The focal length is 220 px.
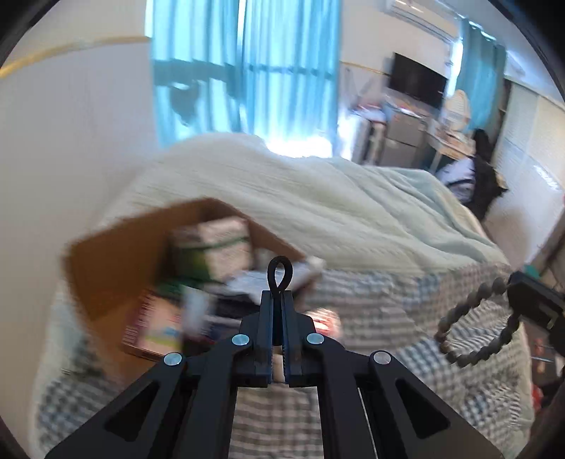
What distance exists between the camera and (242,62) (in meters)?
1.61

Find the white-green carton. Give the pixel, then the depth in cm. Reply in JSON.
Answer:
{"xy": [212, 247], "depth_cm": 27.6}

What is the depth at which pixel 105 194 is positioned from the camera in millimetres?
488

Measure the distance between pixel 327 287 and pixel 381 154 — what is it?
1.96 metres

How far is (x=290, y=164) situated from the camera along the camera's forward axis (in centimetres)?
65.5

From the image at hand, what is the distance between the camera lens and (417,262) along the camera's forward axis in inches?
16.23

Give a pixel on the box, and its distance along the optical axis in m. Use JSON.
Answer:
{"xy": [106, 261], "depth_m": 0.220}

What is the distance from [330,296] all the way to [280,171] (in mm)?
409

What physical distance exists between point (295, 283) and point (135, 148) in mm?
699

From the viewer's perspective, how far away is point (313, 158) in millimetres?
774

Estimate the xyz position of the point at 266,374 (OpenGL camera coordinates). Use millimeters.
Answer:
(-3, -45, -64)

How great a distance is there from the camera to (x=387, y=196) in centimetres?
64.0

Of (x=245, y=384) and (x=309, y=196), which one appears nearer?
(x=245, y=384)

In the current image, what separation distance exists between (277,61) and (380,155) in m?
1.43

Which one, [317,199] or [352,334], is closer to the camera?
[352,334]

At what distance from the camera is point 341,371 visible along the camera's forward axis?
0.200 ft

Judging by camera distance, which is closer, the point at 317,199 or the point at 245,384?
the point at 245,384

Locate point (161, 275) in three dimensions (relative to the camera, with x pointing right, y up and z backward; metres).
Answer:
(-0.197, -0.060, -0.341)

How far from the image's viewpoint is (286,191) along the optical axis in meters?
0.59
